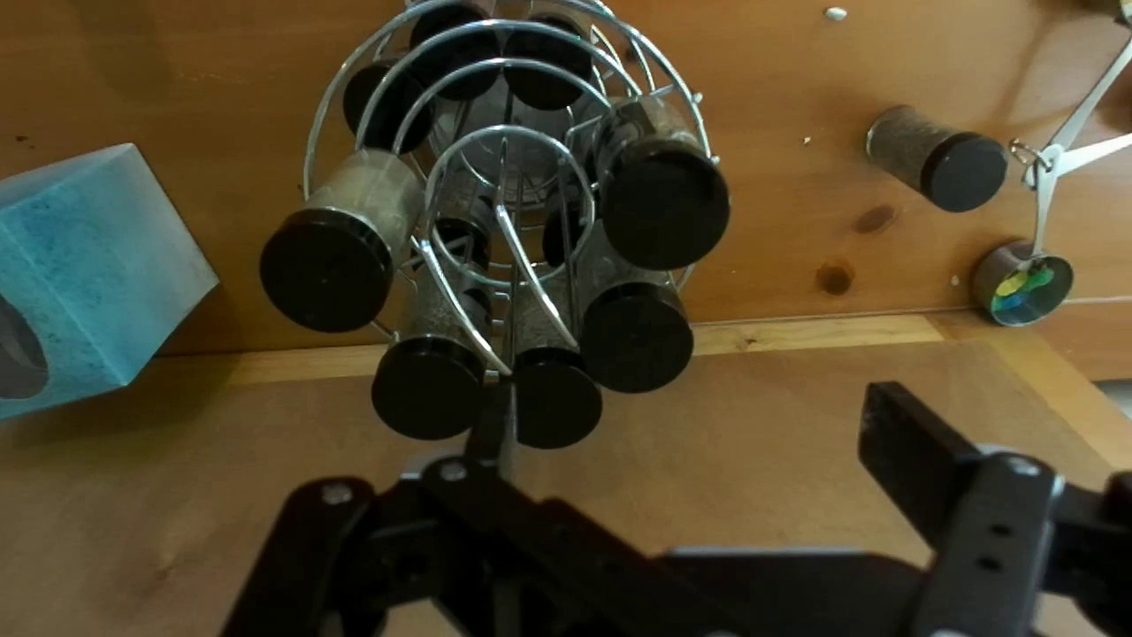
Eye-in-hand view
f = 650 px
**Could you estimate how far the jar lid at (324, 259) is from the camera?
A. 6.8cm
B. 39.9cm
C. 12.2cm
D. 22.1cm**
D.

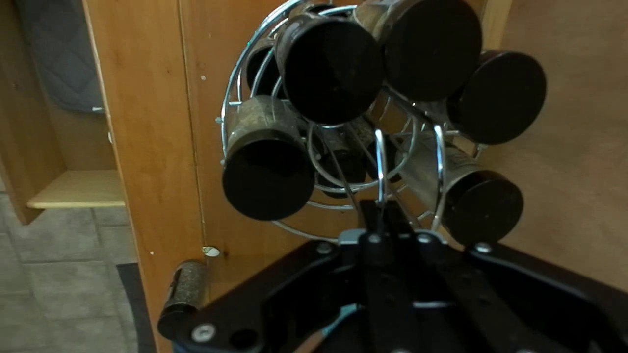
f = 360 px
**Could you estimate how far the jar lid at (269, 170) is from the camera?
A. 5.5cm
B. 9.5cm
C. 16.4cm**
C.

